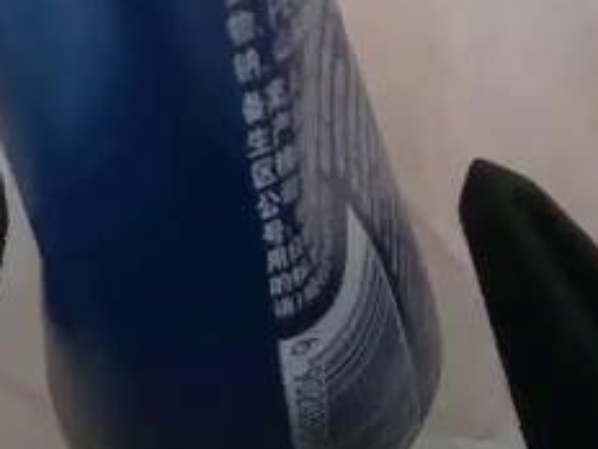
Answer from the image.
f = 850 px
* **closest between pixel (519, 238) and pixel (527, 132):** pixel (519, 238)
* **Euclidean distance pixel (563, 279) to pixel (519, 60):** 4.4in
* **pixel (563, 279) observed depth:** 4.1in
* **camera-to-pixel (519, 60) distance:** 8.1in
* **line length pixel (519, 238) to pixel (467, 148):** 3.6in
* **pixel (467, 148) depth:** 7.9in
